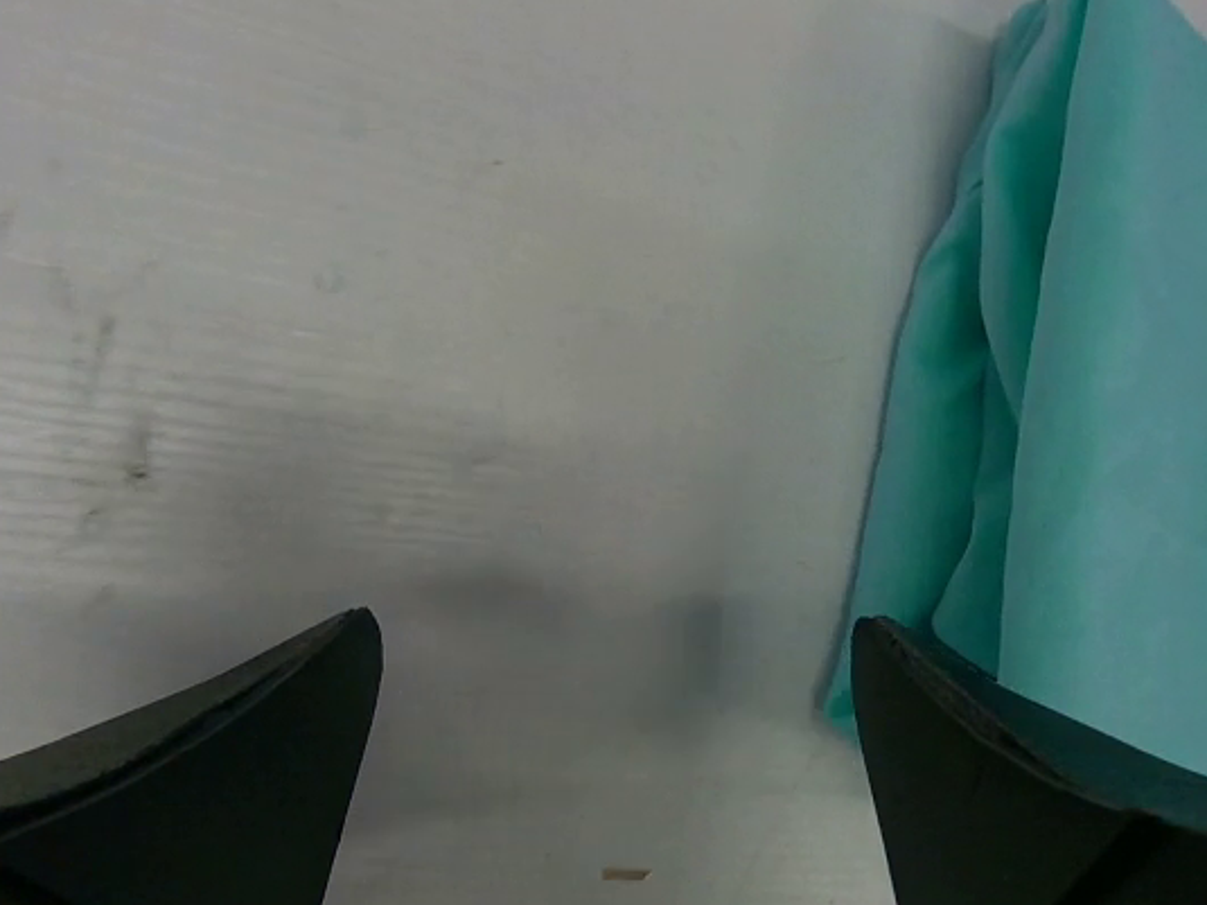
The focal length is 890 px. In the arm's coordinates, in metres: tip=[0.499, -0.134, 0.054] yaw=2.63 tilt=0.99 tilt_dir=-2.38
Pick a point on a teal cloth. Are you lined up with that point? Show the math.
Teal cloth: at (1120, 506)
Going straight down, the gripper lands at: (557, 619)
Offset right in the image ≈ 0.092 m
Offset up in the image ≈ 0.023 m
Image right, in the arm's axes = (cos(yaw), sin(yaw)) = (cos(2.63), sin(2.63)) = (-0.872, 0.490)
Image up, in the arm's axes = (-sin(yaw), cos(yaw)) = (-0.490, -0.872)
Move = offset right · image right + offset up · image up = 0.092 · (-0.872, 0.490) + 0.023 · (-0.490, -0.872) = (-0.091, 0.025) m
Goal = tip + move = (0.499, -0.134) + (-0.091, 0.025) = (0.408, -0.109) m
Length of the move = √((-0.091)² + 0.025²) = 0.094 m
Lined up (within 0.02 m)? 0.094 ≥ 0.02, so no
